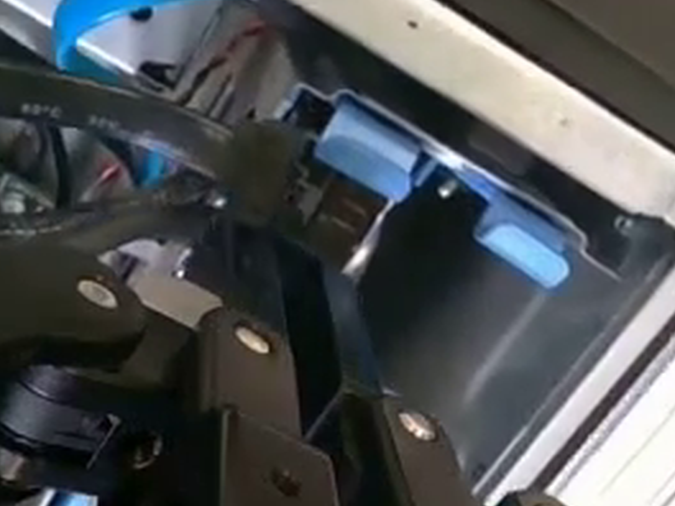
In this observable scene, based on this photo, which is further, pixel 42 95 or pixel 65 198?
pixel 65 198

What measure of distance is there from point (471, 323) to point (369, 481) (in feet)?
0.39

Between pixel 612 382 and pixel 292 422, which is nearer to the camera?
pixel 292 422

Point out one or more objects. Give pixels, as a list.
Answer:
- black cable [14, 90]

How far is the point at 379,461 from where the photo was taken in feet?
0.39

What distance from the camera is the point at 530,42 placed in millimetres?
153

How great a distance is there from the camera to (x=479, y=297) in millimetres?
236

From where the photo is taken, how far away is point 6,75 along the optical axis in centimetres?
12.9

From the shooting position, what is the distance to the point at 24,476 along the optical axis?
103 millimetres

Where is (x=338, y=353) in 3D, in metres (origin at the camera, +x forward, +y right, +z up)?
(0.141, 0.000, -0.014)

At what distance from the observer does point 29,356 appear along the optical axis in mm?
100

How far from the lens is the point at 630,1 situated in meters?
0.15

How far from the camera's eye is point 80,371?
106mm

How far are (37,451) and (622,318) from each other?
10.8cm

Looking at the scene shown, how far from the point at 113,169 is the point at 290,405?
0.20m

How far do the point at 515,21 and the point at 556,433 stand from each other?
0.234 feet

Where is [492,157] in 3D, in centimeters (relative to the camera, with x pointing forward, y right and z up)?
(16.8, 2.4, 1.5)

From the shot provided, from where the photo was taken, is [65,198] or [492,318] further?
[65,198]
